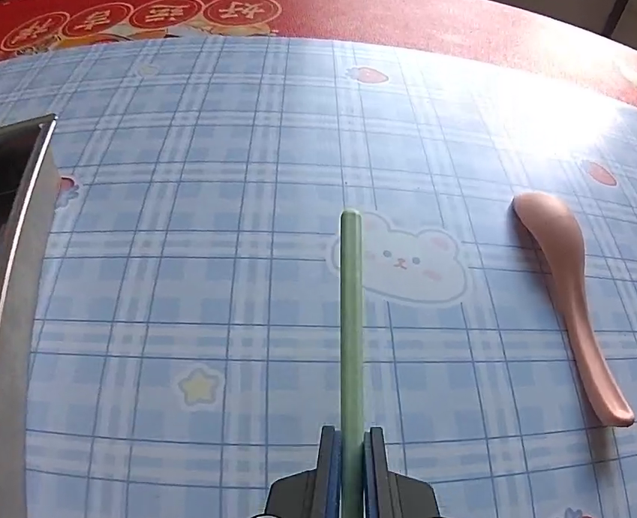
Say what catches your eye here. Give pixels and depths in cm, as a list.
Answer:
- pink spoon [571,302]: 20.0 cm
- steel tray [12,302]: 15.1 cm
- long green chopstick [351,332]: 13.9 cm

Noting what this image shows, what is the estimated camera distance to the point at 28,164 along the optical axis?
0.180 metres

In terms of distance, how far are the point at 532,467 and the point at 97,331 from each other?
188 mm

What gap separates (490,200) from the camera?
0.813 feet

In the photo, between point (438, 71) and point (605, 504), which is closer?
point (605, 504)

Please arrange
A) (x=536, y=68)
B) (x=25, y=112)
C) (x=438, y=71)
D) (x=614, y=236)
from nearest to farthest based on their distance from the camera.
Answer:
(x=614, y=236), (x=25, y=112), (x=438, y=71), (x=536, y=68)

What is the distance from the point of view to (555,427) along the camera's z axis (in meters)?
0.167

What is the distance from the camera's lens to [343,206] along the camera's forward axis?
232 millimetres

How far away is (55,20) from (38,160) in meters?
0.317

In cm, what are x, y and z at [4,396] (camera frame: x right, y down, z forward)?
(-11.3, 4.4, 13.1)

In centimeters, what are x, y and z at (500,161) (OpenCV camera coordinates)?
(11.3, -6.5, 27.3)

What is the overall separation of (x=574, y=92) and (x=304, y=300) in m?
0.339

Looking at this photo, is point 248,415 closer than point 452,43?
Yes

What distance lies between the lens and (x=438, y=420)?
167 mm

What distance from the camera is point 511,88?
0.340 meters

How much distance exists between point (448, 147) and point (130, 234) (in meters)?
0.189

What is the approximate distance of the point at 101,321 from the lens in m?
0.181

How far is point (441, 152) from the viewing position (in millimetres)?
269
